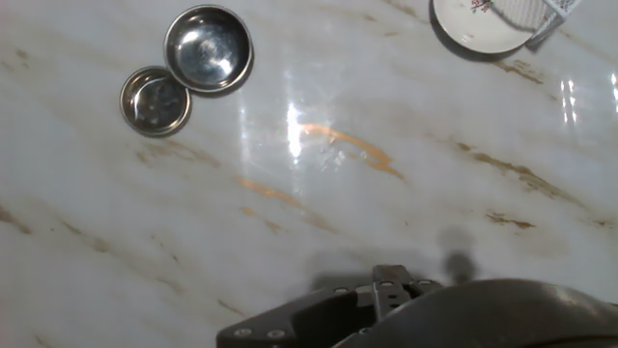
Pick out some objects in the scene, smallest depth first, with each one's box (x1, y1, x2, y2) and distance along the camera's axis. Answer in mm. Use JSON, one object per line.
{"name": "round metal bowl", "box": [120, 67, 191, 137], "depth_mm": 397}
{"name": "round metal bowl", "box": [164, 5, 254, 93], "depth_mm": 399}
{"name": "white plate", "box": [434, 0, 548, 53], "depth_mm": 410}

